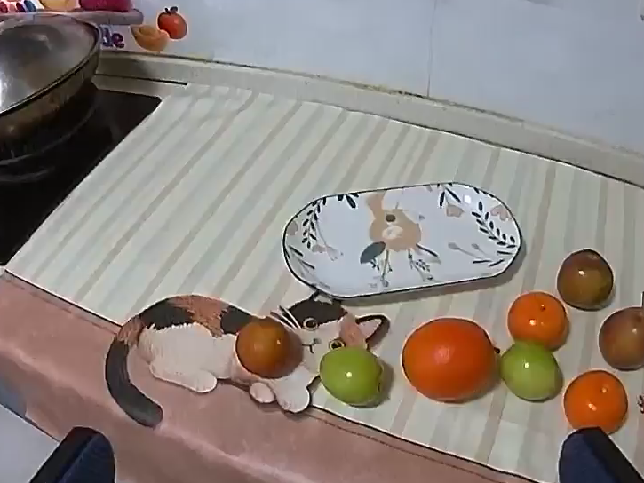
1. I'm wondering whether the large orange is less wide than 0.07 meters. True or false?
False
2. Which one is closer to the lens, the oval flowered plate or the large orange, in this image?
The large orange
